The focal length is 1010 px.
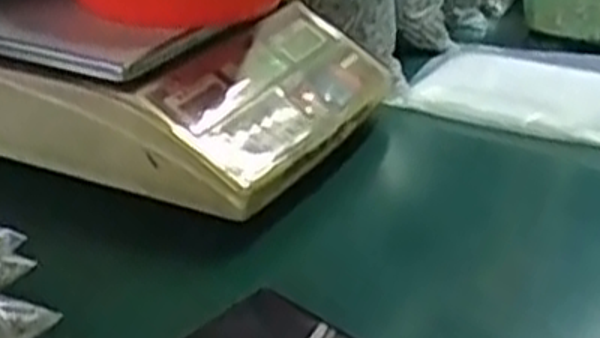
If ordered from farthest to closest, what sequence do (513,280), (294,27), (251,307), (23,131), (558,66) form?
1. (558,66)
2. (294,27)
3. (23,131)
4. (513,280)
5. (251,307)

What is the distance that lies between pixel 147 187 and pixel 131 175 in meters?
0.01

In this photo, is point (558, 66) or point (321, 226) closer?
point (321, 226)

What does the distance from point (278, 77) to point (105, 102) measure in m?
0.15

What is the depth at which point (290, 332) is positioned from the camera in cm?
55.0

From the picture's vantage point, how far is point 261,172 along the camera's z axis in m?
0.67

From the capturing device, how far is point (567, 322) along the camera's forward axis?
23.49 inches

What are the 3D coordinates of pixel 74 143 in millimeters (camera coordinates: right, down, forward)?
(-154, -17, 690)

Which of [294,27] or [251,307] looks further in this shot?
[294,27]

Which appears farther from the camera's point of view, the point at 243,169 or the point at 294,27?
the point at 294,27

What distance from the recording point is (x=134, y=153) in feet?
2.21

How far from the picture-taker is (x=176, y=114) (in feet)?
2.22

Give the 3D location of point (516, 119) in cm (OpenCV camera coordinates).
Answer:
(18.0, -4.1, 83.7)

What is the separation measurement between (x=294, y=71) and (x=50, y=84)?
0.628ft

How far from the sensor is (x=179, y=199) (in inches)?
26.23

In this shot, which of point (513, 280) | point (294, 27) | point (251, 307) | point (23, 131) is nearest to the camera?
point (251, 307)

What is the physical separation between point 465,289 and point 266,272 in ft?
0.42

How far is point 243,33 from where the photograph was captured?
0.80 metres

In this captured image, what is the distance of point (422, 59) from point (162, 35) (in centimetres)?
37.5

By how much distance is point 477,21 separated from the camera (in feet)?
3.57

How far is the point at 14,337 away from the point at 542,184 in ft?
1.45

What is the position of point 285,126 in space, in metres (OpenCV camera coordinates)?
(-0.010, -0.030, 0.722)

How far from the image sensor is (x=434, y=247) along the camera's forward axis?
0.67 meters
